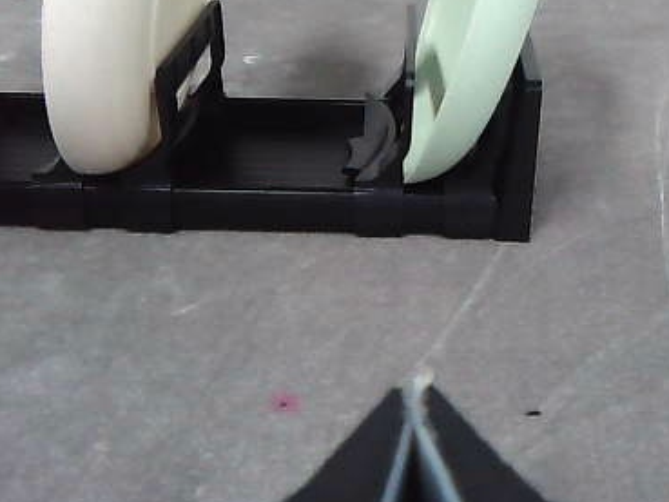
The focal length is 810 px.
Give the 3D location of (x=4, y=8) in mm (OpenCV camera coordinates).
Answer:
(-261, -194, 683)

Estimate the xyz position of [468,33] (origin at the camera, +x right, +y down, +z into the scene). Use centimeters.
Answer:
(4.9, -8.0, 29.8)

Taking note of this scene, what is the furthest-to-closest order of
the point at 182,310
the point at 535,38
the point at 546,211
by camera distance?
the point at 535,38 → the point at 546,211 → the point at 182,310

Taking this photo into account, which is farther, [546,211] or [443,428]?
[546,211]

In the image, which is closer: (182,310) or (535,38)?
(182,310)

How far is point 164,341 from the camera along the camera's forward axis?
0.336 meters

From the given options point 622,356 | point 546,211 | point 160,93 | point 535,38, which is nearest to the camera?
point 622,356

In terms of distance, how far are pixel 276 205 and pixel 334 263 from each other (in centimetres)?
4.3

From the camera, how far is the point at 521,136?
357 mm

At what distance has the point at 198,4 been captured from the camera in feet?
1.377

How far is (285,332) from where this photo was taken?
336 mm

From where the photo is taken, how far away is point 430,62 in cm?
44.4

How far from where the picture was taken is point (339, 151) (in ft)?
1.505

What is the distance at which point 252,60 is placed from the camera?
22.90 inches

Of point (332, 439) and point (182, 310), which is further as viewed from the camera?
point (182, 310)

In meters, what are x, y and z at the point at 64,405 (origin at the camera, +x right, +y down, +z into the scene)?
(-0.097, 0.056, 0.309)

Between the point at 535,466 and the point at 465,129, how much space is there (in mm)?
142

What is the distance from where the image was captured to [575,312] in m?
0.337

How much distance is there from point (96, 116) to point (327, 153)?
14.5 centimetres

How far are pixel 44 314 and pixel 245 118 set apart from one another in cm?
17.9

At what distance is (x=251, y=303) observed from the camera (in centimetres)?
35.4

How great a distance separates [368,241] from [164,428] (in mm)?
137

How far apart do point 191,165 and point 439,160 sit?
0.142m
